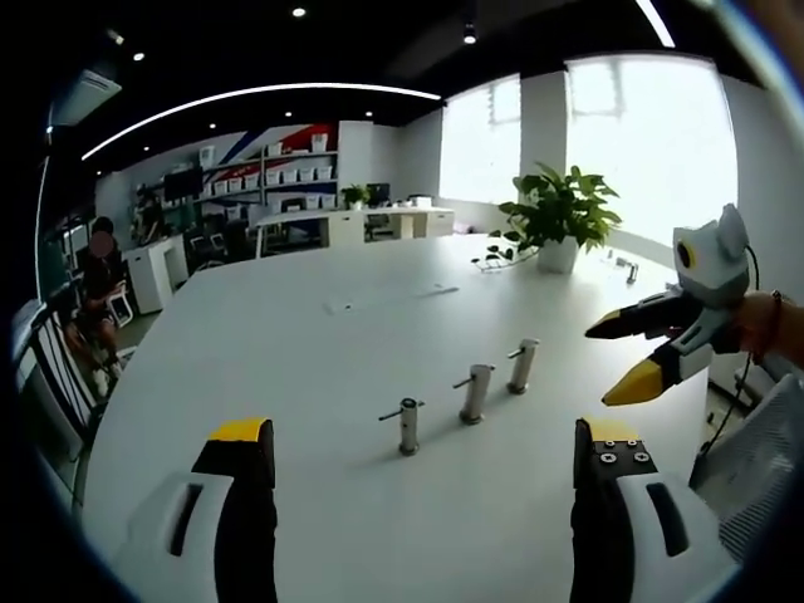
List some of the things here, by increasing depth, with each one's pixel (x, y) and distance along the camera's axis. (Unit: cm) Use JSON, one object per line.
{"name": "white desk", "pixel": [486, 331], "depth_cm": 43.2}
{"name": "green potted plant", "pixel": [555, 215], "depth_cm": 69.4}
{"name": "white desk", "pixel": [339, 229], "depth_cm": 273.9}
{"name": "green potted plant", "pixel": [354, 196], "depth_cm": 314.5}
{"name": "black computer monitor", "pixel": [380, 194], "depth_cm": 361.7}
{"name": "white storage bin", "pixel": [271, 176], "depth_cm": 394.6}
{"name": "white storage bin", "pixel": [289, 176], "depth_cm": 413.9}
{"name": "white storage bin", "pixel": [319, 141], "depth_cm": 421.8}
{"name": "white storage bin", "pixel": [324, 172], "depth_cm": 449.0}
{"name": "white storage bin", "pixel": [312, 201], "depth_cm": 455.5}
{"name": "white storage bin", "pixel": [327, 201], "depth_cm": 469.4}

